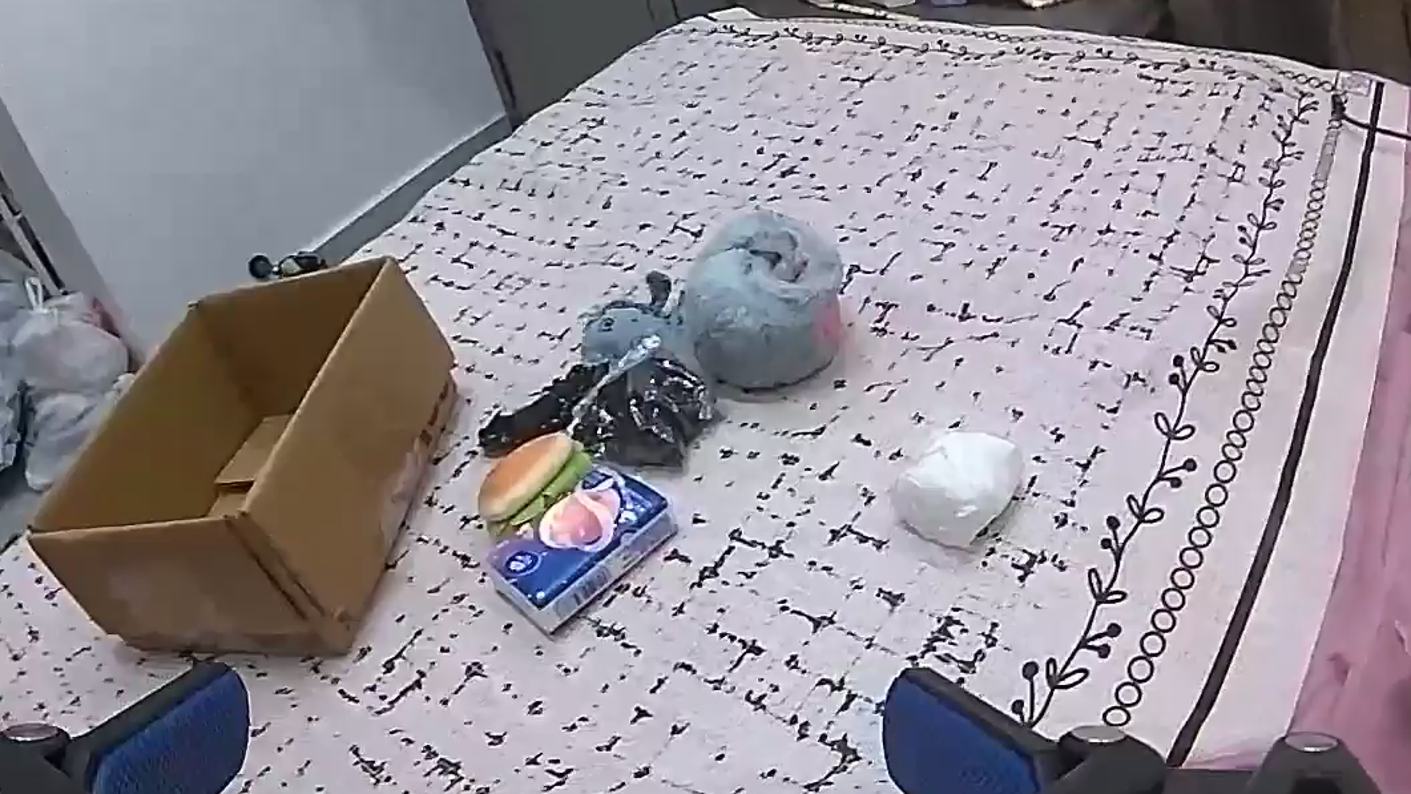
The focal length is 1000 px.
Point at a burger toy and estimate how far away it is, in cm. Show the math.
Position in the image: (532, 482)
Edge pixels: (478, 515), (582, 444)
Span in pixels = sqrt((582 - 478)^2 + (515 - 444)^2) = 126 px
Physical span: about 5.6 cm
Depth = focal length * physical span / span in pixels = 1000 * 5.6 / 126 = 44.4 cm
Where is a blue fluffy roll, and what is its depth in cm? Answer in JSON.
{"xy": [768, 322], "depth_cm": 43.9}
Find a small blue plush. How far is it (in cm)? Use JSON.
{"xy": [628, 335], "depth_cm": 52.4}
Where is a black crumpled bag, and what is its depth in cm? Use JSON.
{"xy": [641, 408], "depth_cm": 45.9}
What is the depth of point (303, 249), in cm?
173.2
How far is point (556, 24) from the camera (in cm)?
174.3
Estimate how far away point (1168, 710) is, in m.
0.285
